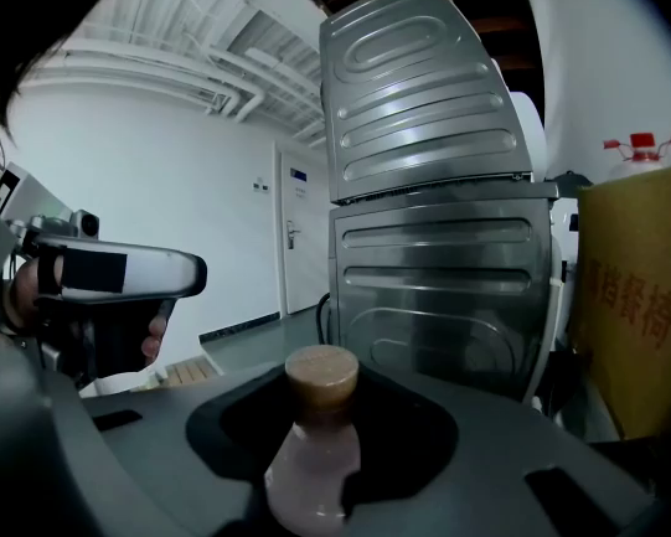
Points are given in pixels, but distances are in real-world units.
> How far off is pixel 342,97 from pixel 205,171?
Around 5.1 ft, point to point.
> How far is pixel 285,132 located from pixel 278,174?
~2.1 ft
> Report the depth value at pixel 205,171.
It's roughly 4.5 ft from the lens.
